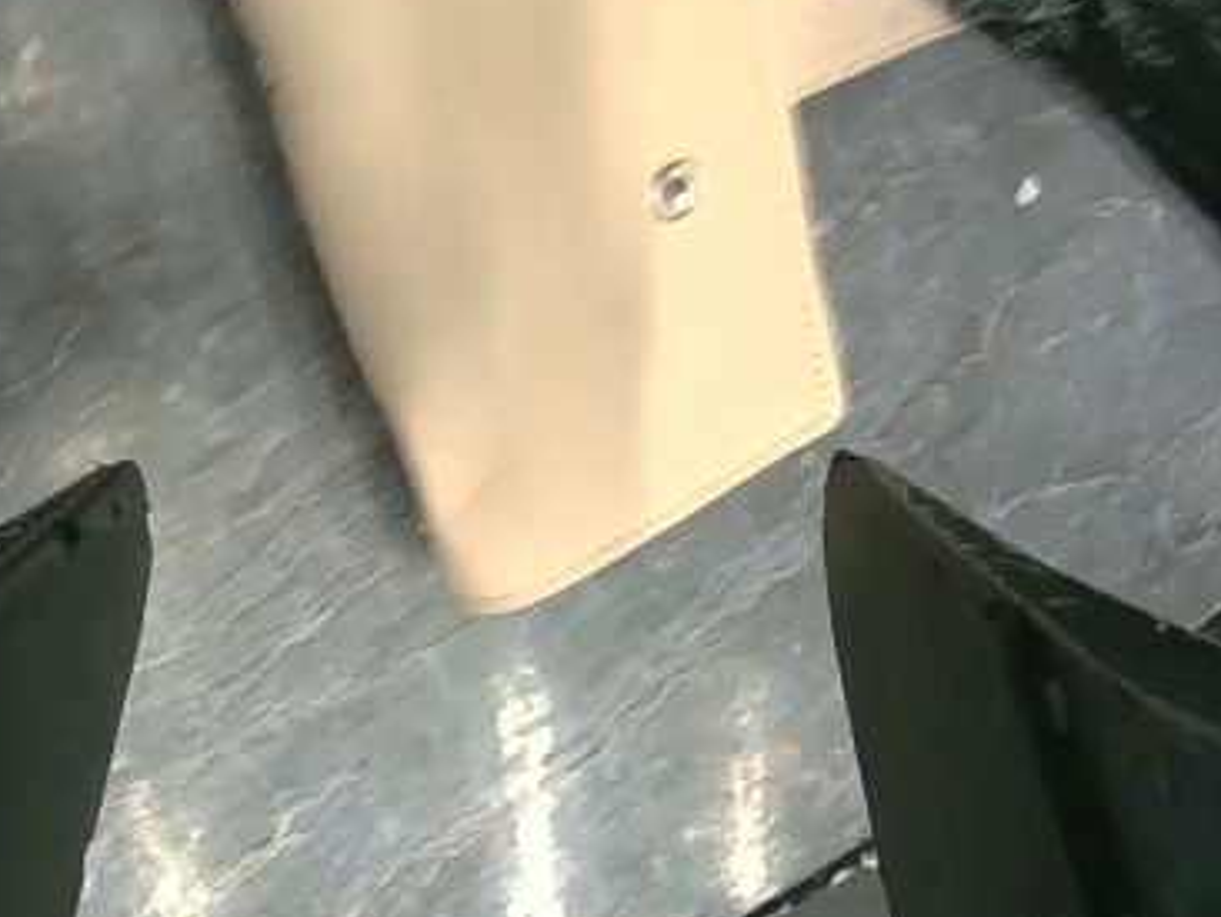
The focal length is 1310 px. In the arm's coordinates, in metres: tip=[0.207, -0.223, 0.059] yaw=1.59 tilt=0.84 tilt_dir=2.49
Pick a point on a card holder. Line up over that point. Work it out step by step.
Card holder: pixel (535, 45)
Spot straight below the gripper: (293, 401)
Gap right in the picture ≈ 0.027 m
Gap up in the picture ≈ 0.049 m
Picture right, in the arm's axes = (cos(yaw), sin(yaw)) = (cos(1.59), sin(1.59)) = (-0.019, 1.000)
Picture up, in the arm's axes = (-sin(yaw), cos(yaw)) = (-1.000, -0.019)
Move = gap right · picture right + gap up · picture up = 0.027 · (-0.019, 1.000) + 0.049 · (-1.000, -0.019) = (-0.050, 0.026) m
Goal = tip + move = (0.207, -0.223) + (-0.050, 0.026) = (0.157, -0.197) m
Length of the move = √((-0.050)² + 0.026²) = 0.056 m
Lined up to begin with (within 0.02 m)? 0.056 ≥ 0.02, so no
